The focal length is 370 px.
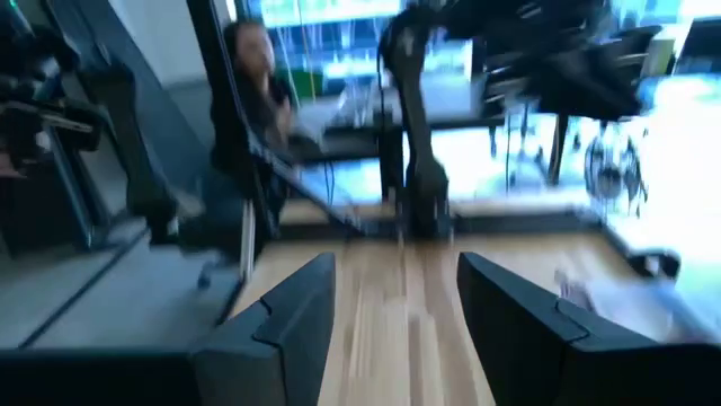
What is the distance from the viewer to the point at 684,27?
89.07 inches

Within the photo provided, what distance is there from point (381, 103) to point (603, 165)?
1.576 metres

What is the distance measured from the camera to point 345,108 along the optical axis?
4.569ft

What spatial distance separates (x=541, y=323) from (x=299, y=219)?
0.864m

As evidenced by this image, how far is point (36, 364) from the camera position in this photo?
3.4 centimetres

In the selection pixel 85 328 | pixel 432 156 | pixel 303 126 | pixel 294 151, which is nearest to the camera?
pixel 432 156

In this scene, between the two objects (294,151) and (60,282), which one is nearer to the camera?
(294,151)

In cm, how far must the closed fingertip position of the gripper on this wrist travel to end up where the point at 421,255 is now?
65.9

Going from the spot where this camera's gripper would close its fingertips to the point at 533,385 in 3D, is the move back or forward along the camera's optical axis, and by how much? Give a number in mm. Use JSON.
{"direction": "back", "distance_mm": 42}

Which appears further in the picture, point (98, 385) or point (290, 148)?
point (290, 148)

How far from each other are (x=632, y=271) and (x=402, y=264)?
418 mm

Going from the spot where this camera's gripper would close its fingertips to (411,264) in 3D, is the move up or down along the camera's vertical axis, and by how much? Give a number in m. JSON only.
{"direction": "down", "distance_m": 0.103}

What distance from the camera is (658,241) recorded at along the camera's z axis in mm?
697

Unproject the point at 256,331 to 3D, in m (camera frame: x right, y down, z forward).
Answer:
(-0.019, 0.021, 0.061)

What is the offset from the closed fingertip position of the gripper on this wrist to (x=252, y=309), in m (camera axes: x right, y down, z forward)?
(-0.032, 0.002, -0.040)

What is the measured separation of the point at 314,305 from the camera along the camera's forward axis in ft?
0.253

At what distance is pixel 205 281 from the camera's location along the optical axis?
6.982 ft

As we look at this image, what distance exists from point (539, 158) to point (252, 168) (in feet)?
9.495

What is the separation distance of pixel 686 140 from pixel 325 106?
11.041 feet

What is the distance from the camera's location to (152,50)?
2.860 metres

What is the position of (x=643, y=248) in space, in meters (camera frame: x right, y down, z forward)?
(0.513, 0.083, 0.669)

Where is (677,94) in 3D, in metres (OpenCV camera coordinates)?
(2.886, -1.019, 3.351)

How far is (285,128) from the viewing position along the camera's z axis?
4.303ft

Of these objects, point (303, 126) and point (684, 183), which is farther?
point (684, 183)

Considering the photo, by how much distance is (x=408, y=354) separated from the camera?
550 mm

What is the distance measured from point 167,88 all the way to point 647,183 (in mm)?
3437

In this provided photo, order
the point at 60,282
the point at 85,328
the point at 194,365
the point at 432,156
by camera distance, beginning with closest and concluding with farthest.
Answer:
the point at 194,365, the point at 432,156, the point at 85,328, the point at 60,282
